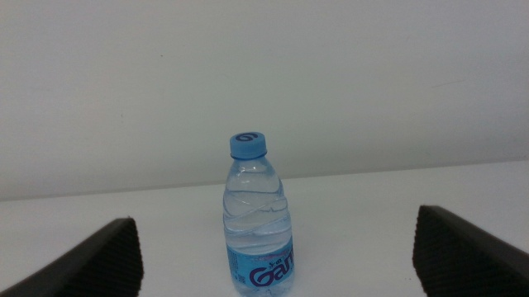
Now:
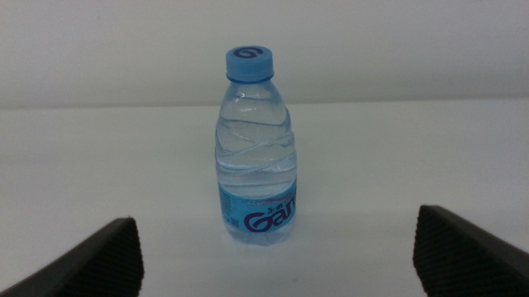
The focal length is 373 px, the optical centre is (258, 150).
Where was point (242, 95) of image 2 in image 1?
[243, 169]
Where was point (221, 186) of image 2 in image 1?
[228, 246]
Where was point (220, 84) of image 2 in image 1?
[224, 164]
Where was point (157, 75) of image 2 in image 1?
[169, 160]
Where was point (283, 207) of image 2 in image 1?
[282, 262]
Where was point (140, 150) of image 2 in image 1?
[156, 225]
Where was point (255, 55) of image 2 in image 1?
[252, 139]
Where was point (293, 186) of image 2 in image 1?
[290, 243]
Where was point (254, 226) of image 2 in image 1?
[258, 281]
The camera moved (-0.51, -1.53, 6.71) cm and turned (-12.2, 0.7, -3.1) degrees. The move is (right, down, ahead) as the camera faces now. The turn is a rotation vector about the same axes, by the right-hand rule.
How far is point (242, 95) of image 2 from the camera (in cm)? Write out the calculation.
In image 1: (243, 169)
Lens distortion: small
With the camera's turn undone = (243, 169) rotated by (12.2, -0.7, 3.1) degrees = (239, 88)
Disparity in y = 88 - 95 = -7 px, too small to triangulate
Estimated depth ≈ 24.2 cm
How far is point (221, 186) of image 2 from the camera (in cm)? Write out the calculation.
In image 1: (228, 246)
Lens distortion: small
With the camera's turn undone = (228, 246) rotated by (12.2, -0.7, 3.1) degrees = (221, 163)
Disparity in y = 163 - 186 = -23 px
Pixels from centre = 163 - 150 = 13 px
Depth = (focal length · move down - pixels from centre · move ahead) / disparity = (373 · (-1.53) - 13 · 6.71) / (-23) = (-570.69 - 87.23) / (-23) = -657.92 / (-23) = 28.6 cm
